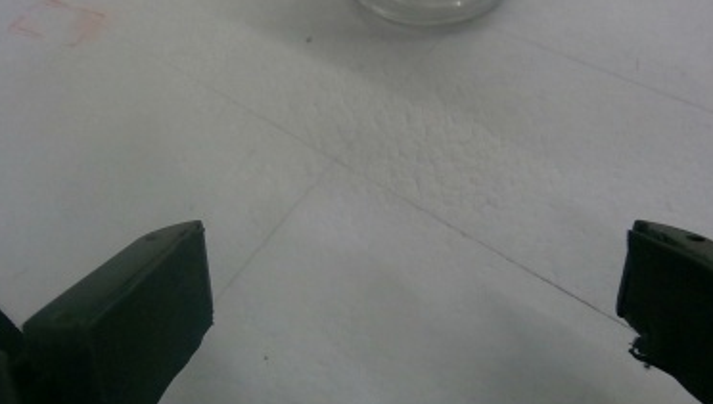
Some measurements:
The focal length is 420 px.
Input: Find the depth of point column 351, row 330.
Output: 0.129 metres
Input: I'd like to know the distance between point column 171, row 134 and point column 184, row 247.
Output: 0.108 metres
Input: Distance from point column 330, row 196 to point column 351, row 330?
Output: 0.049 metres
